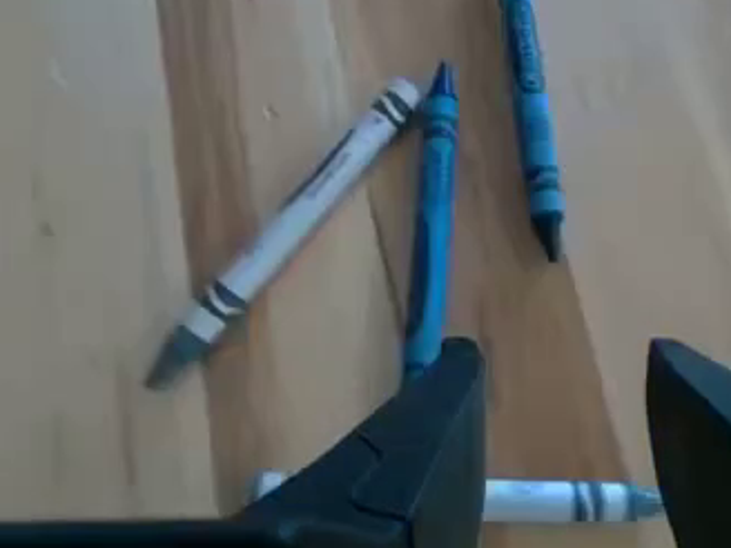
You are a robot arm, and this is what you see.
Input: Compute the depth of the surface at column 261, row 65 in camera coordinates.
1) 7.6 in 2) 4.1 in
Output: 1
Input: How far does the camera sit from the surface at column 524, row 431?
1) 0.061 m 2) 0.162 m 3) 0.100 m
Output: 2
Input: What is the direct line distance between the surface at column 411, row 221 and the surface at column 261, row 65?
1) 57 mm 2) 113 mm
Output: 1
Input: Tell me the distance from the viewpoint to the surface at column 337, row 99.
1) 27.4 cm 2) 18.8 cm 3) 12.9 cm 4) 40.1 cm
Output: 2
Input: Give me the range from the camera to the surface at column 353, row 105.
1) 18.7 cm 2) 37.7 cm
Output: 1
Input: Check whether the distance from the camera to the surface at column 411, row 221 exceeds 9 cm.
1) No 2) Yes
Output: 2
